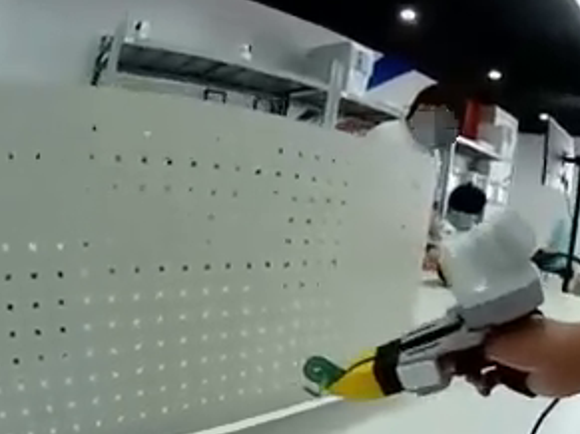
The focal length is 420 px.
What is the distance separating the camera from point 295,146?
48.1 centimetres

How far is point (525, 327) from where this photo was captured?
0.257 meters

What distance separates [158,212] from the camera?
0.396 meters

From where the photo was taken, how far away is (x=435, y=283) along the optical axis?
5.196ft

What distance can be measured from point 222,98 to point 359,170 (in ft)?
8.866

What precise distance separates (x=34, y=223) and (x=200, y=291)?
18.6 centimetres

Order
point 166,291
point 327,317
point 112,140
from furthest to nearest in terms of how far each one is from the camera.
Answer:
point 327,317
point 166,291
point 112,140

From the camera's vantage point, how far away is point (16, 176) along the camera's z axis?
1.022 feet

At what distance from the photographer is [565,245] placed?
74.10 inches

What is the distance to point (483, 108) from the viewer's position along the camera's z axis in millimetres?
4850

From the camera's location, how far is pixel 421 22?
368.9 centimetres

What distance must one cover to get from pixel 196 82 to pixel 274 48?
73.4 centimetres

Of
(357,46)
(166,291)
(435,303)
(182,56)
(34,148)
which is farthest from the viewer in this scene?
(357,46)

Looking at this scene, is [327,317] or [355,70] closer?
[327,317]

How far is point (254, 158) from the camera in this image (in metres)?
0.451

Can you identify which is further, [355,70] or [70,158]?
[355,70]

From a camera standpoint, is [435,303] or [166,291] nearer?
[166,291]

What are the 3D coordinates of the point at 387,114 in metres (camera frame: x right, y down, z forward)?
(0.759, -0.850, 3.296)

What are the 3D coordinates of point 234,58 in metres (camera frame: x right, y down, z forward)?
(-0.364, -0.977, 2.458)

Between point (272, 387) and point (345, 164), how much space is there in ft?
0.971

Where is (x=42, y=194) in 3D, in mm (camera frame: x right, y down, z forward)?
(-219, -30, 328)

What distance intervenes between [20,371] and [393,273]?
0.509 meters

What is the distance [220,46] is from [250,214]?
2.869 m
